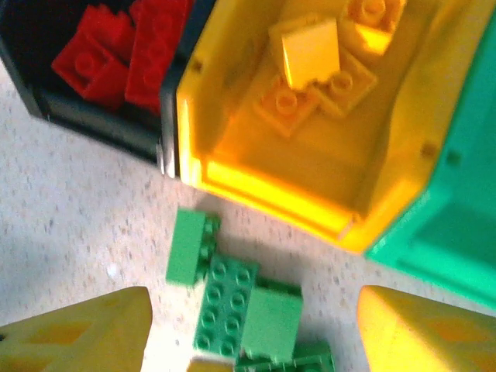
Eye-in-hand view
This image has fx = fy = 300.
Determine the left-right offset of the green bin located at 457,225 from the fingertips.
Around 5.3 in to the right.
I want to know how far the green bin located at 457,225 is from the camera.
Roughly 7.8 in.
Please estimate how far the yellow bin located at 256,182 lies ahead of the gripper tips along its pointing axis.
Around 3.5 in forward.
